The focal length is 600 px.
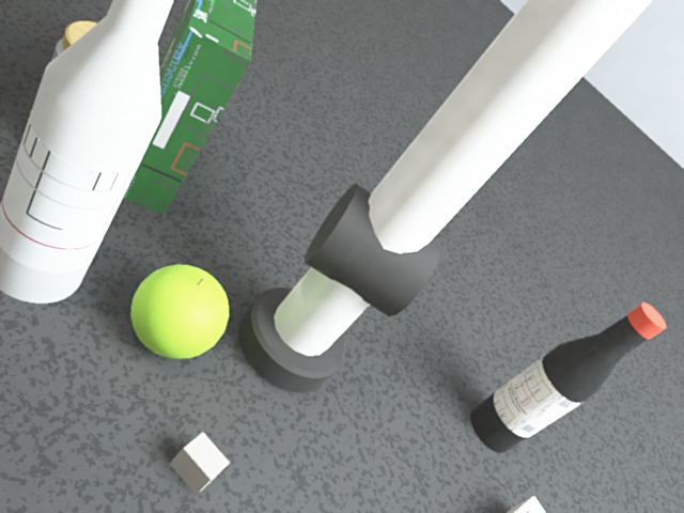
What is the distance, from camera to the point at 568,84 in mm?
405

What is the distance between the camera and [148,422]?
47.3 cm

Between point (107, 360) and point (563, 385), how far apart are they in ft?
1.430

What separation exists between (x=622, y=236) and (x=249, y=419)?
1.248 m

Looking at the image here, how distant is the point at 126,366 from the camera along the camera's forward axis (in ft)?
1.622

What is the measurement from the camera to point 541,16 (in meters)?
0.385

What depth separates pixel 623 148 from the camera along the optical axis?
220.4cm

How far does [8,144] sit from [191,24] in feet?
0.739

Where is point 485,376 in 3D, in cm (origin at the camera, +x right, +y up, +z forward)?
(18.4, -15.4, 77.0)

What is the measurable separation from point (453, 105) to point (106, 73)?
233 mm

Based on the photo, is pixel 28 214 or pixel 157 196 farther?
pixel 157 196

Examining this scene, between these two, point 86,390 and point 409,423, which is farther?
point 409,423

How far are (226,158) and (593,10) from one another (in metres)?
0.496

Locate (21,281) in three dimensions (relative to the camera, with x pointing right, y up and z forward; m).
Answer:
(-0.248, -0.019, 0.466)

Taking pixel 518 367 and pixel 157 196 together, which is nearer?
pixel 157 196

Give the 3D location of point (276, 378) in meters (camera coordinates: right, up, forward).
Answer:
(-0.061, -0.113, 0.556)

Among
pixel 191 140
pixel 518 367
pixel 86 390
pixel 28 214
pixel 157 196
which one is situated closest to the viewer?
pixel 28 214

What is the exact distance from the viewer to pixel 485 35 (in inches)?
84.08

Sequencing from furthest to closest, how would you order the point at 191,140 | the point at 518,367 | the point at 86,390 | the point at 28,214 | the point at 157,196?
1. the point at 518,367
2. the point at 157,196
3. the point at 191,140
4. the point at 86,390
5. the point at 28,214

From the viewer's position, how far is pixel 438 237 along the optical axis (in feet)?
3.100

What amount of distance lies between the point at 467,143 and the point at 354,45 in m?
0.958

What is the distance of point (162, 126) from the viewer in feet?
1.843

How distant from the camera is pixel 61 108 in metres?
0.373
